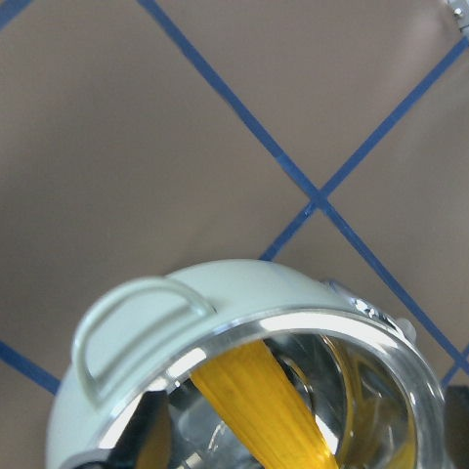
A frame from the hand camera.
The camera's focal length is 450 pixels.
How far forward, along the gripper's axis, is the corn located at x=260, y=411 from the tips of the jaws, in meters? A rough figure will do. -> about 0.11 meters
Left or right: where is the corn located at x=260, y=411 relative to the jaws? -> left
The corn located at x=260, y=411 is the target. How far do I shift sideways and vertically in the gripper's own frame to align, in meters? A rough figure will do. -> left by 0.02 meters, then down by 0.06 meters
